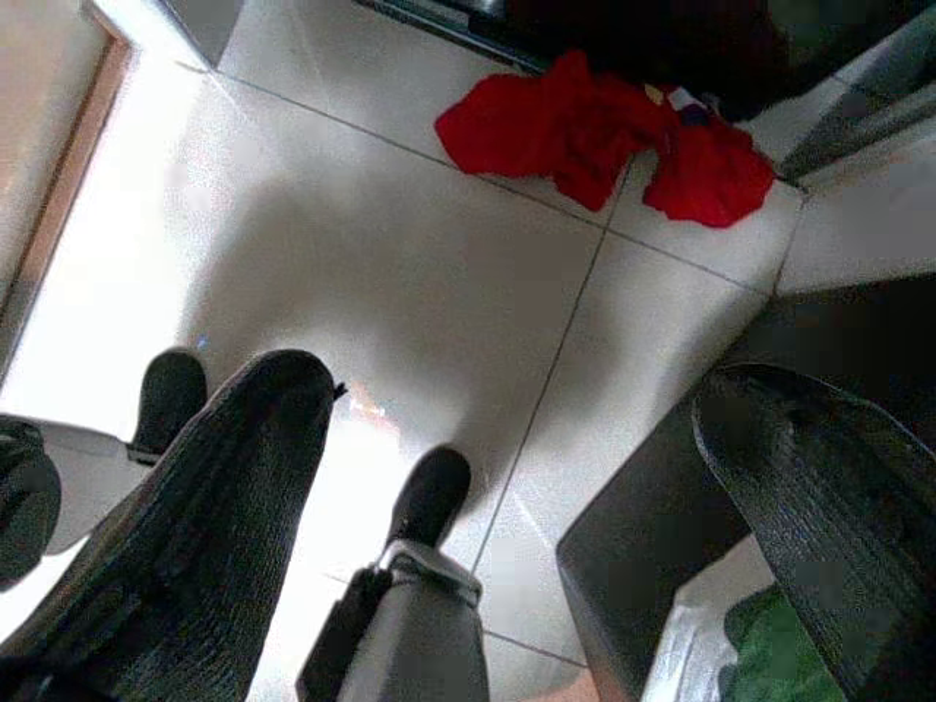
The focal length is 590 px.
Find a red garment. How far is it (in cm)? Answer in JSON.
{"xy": [571, 125], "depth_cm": 61.4}
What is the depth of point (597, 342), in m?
0.67
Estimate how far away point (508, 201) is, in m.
0.67
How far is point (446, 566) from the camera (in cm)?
38.4
